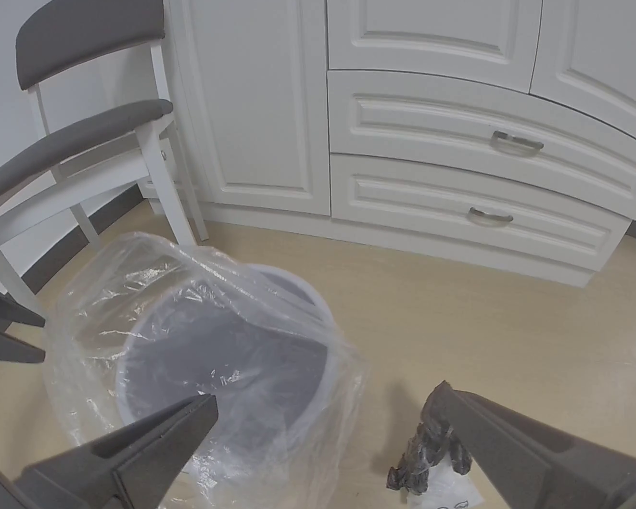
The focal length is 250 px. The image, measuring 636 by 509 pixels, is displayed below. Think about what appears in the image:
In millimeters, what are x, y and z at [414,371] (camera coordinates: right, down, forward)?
(180, 215, 414)

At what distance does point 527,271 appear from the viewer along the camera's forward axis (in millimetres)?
561

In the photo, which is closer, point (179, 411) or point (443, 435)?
point (179, 411)

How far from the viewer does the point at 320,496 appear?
0.263 meters

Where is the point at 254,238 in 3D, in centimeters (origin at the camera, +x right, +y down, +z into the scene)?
(-19.7, -5.0, 77.0)

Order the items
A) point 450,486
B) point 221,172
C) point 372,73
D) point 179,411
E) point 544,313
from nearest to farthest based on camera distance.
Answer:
point 179,411
point 450,486
point 372,73
point 544,313
point 221,172

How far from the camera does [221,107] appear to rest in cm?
57.2

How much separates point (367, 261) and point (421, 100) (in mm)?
404

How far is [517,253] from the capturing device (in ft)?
1.789

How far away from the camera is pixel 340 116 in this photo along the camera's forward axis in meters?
0.501

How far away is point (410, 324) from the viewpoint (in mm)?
497

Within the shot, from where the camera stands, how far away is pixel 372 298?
56.1cm

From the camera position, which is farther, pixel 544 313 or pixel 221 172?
pixel 221 172

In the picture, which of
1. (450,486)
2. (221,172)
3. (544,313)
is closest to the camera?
(450,486)

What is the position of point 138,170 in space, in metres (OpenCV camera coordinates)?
(-0.244, -0.117, 0.290)

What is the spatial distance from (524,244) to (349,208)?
468mm

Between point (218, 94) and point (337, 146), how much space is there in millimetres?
337

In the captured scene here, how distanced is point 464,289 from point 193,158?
85.0cm

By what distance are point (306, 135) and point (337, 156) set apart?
0.087m

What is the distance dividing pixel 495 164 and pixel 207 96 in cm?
70.1

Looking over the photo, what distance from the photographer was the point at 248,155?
2.103 ft

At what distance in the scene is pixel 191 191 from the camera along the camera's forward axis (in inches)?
26.65

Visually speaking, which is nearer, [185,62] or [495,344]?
[495,344]
